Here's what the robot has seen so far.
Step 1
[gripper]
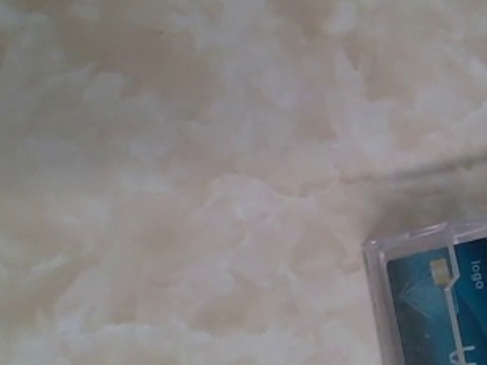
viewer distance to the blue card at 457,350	260 mm
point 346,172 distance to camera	313 mm
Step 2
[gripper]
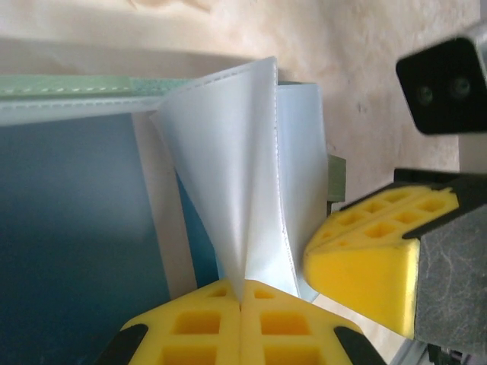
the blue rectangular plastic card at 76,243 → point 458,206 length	119 mm
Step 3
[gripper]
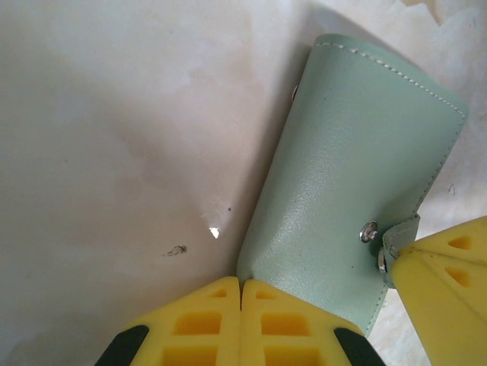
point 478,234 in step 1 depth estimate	262 mm
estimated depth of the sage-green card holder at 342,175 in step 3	89 mm
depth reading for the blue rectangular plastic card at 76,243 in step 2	65 mm
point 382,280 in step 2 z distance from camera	99 mm
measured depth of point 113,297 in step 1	268 mm
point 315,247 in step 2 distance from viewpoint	117 mm
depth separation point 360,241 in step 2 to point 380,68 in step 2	129 mm
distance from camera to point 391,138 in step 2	251 mm
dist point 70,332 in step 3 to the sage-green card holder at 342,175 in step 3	84 mm
